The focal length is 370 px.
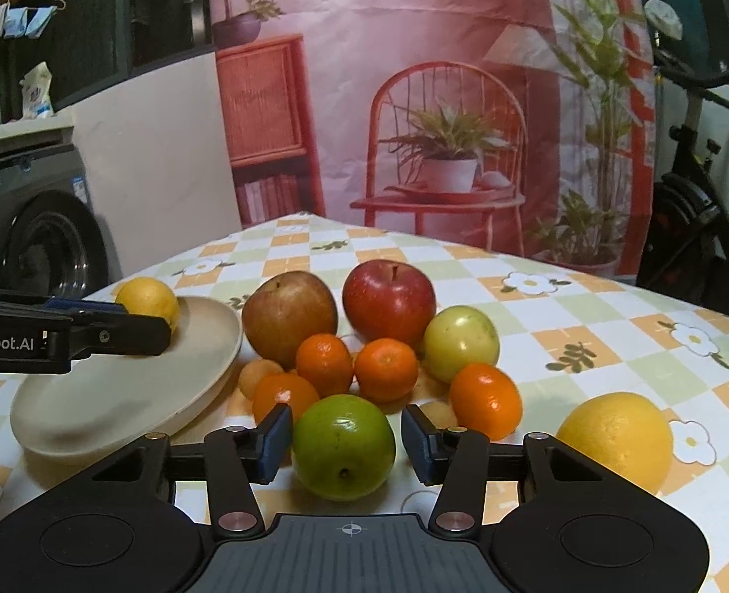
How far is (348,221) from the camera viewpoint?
0.948 meters

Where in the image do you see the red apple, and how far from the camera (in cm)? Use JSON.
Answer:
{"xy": [389, 295], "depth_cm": 24.0}

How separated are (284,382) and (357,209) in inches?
31.21

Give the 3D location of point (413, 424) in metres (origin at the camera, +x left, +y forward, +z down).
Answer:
(-0.017, 0.122, 0.044)

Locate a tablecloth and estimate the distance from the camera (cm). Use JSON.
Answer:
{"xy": [588, 317], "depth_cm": 29.6}

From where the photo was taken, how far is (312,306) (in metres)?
0.238

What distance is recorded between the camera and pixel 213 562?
1.76 inches

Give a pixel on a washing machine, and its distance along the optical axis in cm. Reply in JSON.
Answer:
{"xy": [42, 237], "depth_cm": 90.1}

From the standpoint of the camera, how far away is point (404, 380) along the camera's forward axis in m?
0.212

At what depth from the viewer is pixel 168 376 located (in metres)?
0.248

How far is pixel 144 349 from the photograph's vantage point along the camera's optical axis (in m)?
0.158

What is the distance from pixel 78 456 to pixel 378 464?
0.161 metres

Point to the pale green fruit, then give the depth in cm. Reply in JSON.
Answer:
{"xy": [461, 343], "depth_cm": 21.3}

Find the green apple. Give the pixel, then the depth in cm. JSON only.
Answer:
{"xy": [343, 447], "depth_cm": 12.8}

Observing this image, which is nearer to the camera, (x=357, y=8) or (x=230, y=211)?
(x=357, y=8)

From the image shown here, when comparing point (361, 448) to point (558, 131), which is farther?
point (558, 131)

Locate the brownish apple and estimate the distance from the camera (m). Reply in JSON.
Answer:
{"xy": [289, 317], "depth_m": 0.233}

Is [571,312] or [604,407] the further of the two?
[571,312]

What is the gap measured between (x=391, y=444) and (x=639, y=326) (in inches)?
11.14

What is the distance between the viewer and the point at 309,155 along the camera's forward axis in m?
0.863

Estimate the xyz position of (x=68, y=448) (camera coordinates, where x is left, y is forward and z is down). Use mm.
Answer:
(198, 172, 97)

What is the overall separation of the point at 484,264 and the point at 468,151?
595 millimetres

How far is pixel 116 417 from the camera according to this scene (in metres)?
0.208
